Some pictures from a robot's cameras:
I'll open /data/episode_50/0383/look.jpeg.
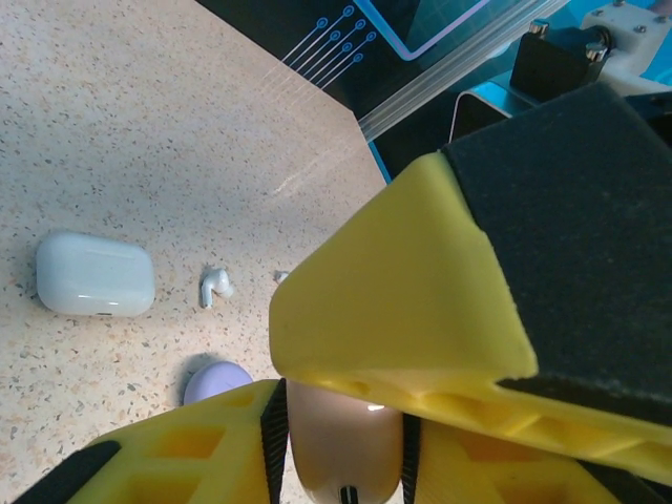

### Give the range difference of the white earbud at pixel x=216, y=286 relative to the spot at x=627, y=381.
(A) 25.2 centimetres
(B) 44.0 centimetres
A

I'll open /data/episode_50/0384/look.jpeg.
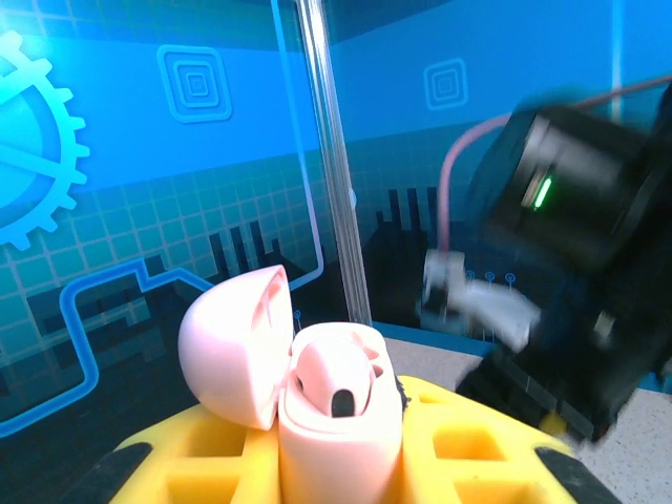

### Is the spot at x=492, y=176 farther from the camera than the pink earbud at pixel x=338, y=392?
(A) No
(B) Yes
B

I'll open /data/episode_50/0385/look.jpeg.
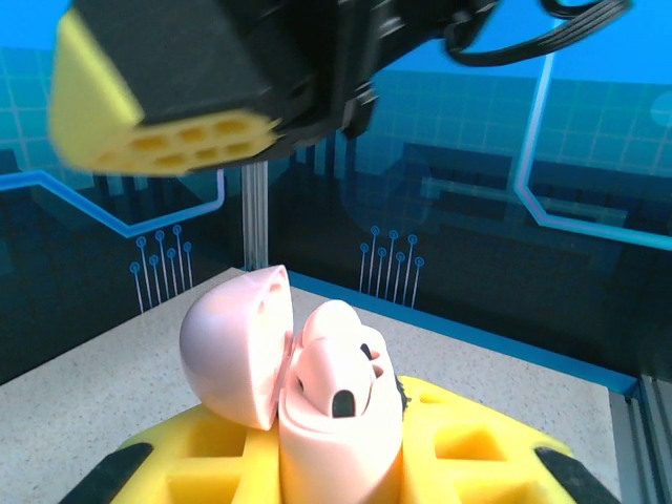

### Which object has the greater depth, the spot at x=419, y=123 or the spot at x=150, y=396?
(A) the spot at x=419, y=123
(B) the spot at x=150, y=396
A

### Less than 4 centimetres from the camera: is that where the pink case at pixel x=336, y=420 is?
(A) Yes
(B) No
B

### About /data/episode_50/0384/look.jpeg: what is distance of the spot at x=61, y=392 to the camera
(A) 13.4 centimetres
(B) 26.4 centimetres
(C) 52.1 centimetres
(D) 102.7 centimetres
C

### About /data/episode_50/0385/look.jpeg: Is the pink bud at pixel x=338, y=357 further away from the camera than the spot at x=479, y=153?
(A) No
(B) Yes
A

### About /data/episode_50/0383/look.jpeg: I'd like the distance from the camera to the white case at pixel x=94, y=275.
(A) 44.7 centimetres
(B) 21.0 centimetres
B

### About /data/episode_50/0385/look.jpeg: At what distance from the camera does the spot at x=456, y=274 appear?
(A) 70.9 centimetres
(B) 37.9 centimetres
A

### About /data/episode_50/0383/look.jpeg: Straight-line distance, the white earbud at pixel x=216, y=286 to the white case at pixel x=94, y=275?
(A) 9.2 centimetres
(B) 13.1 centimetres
A

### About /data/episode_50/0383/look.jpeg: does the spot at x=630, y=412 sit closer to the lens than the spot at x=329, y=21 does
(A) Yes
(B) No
A

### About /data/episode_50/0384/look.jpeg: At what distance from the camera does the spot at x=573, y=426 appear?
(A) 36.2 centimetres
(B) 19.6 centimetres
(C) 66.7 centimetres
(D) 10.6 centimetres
B

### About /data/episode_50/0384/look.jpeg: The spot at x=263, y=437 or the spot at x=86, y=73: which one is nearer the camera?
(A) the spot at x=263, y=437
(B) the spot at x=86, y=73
A

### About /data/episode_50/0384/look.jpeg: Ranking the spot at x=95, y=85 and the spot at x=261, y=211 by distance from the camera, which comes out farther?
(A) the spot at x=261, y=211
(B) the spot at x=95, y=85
A

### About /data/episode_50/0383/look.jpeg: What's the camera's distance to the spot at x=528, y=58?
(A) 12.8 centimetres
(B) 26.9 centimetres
A

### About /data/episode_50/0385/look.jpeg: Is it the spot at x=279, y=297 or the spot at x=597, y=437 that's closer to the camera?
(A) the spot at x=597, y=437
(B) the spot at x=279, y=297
B

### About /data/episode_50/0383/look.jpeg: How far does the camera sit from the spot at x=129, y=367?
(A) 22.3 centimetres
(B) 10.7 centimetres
A

